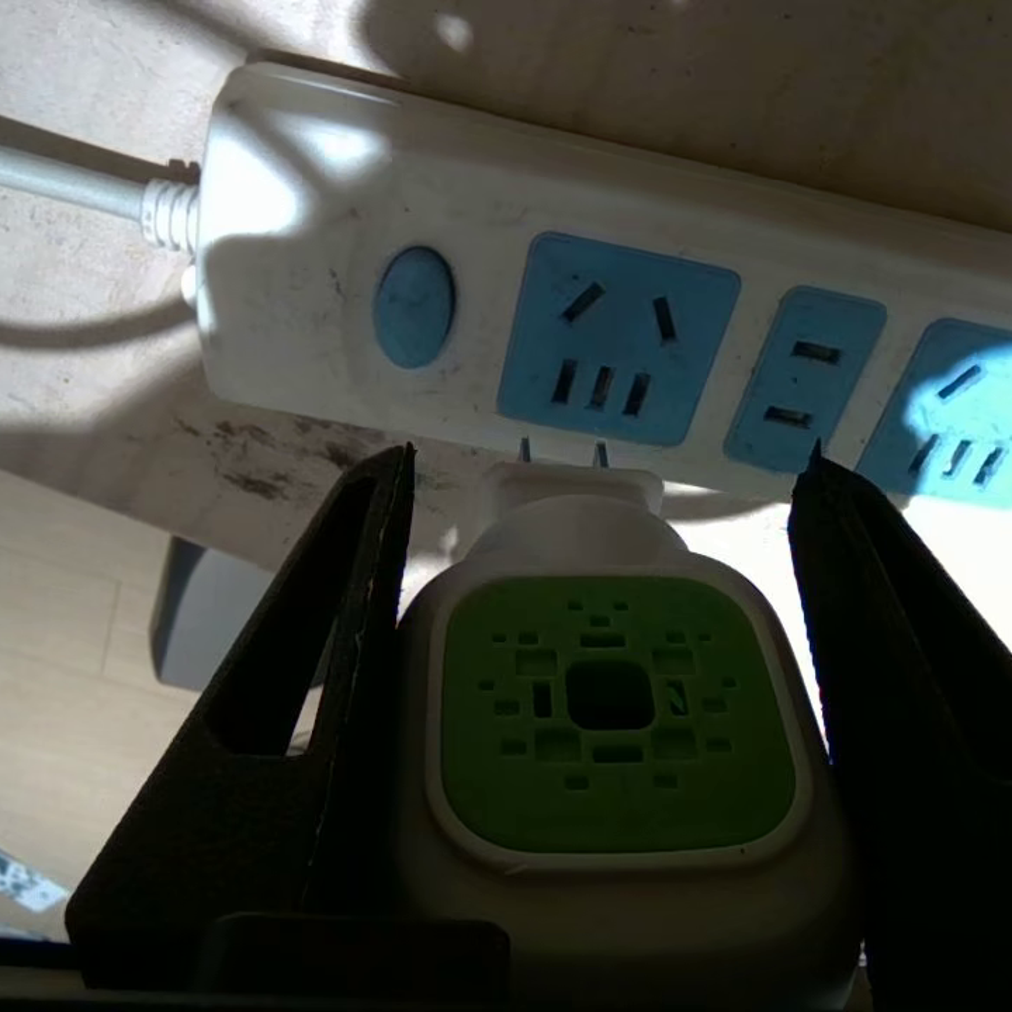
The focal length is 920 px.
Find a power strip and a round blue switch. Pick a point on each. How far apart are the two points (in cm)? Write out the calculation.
Power strip: at (487, 279), depth ≈ 14.9 cm
Round blue switch: at (411, 311), depth ≈ 15.2 cm
Difference in the image plane ≈ 1.3 cm
Depth difference = 15.2 − 14.9 = 0.3 cm
Total distance = √(difference in the image plane² + depth difference²) = √(1.3² + 0.3²) = 1.3 cm
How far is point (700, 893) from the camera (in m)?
0.076
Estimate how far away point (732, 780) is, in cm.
8.2
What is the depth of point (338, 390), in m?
0.162
